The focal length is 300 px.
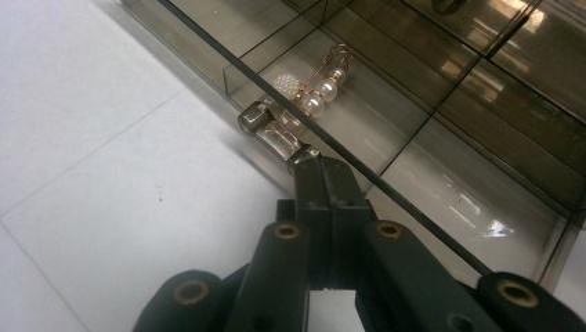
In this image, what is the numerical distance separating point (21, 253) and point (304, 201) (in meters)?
0.10

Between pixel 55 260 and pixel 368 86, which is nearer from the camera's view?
pixel 55 260

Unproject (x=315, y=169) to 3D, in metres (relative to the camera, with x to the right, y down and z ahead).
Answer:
(0.007, 0.001, 0.094)

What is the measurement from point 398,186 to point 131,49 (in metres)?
0.14

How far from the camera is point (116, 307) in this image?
3.86 inches

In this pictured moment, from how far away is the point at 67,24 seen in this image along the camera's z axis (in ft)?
0.46

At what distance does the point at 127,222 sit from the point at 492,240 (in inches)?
5.65

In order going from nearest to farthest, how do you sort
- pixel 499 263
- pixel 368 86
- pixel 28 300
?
pixel 28 300, pixel 499 263, pixel 368 86

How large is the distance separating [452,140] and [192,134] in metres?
0.12

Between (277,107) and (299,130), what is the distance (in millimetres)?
12

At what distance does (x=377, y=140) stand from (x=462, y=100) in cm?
4.0

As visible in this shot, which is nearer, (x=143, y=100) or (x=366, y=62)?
(x=143, y=100)

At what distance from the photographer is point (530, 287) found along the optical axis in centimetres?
5.4

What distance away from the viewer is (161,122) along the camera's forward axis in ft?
0.41

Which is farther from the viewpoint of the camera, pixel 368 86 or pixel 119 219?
pixel 368 86

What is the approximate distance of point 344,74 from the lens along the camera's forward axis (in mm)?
144

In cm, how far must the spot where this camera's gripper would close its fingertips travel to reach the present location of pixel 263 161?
2.5

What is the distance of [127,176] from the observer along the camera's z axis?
11.6 cm

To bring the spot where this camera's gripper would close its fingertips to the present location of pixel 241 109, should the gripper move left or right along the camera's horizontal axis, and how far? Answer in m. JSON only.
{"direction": "left", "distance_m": 0.031}

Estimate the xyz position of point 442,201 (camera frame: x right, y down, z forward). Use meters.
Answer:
(0.064, 0.015, 0.127)

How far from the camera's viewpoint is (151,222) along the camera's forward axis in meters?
0.11

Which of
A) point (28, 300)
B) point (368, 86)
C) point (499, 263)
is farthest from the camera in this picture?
point (368, 86)

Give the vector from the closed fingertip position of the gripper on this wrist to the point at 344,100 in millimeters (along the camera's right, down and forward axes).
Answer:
(16, -37, 30)

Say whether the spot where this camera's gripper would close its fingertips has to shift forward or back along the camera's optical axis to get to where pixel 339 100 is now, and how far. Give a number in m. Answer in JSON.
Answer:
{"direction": "forward", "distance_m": 0.029}

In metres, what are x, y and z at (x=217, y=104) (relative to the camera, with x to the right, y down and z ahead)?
(-0.033, -0.027, 0.133)

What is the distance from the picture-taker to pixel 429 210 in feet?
0.41

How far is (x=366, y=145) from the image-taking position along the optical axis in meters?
0.13
